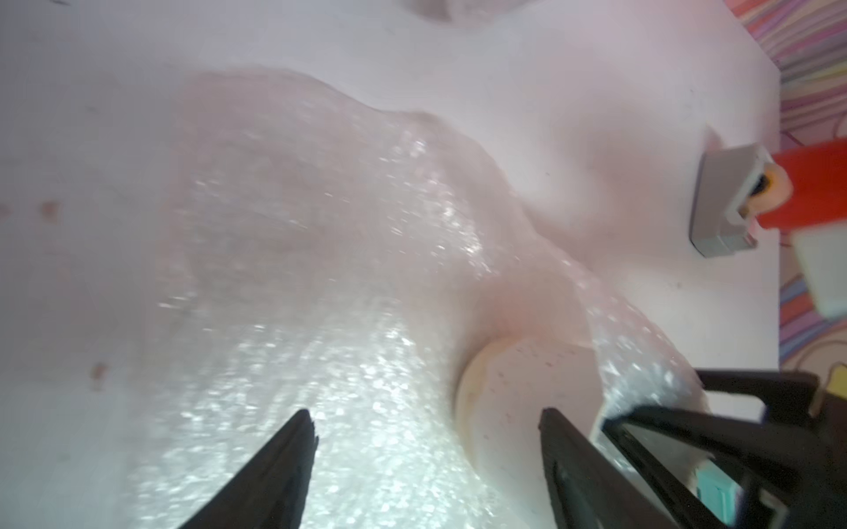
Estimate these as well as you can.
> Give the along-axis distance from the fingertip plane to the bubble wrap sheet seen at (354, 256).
86 millimeters.
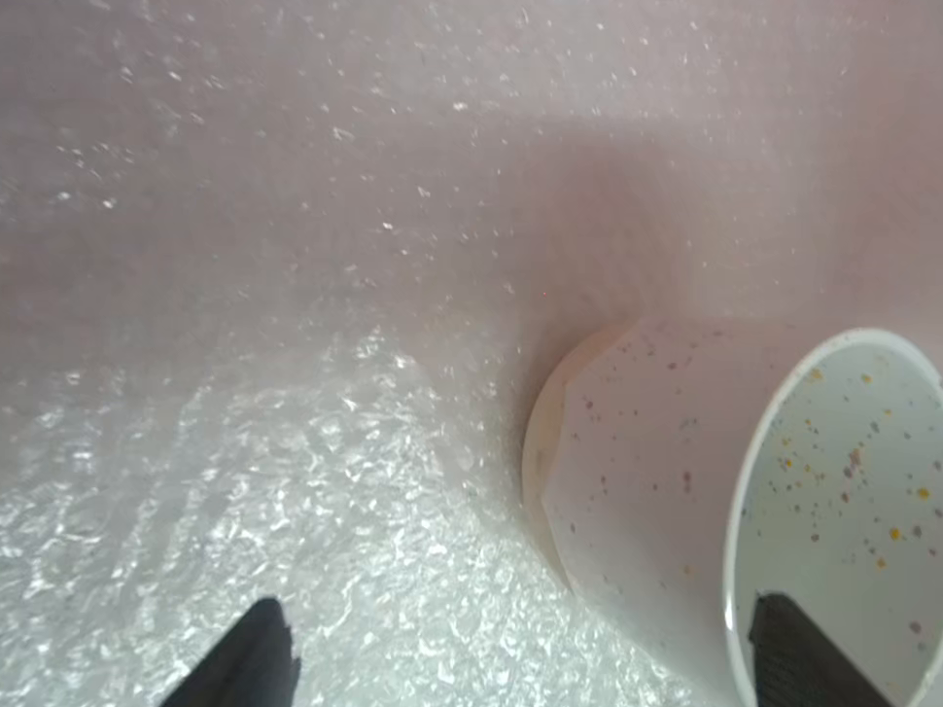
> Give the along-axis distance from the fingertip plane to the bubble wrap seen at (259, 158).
102 millimeters.
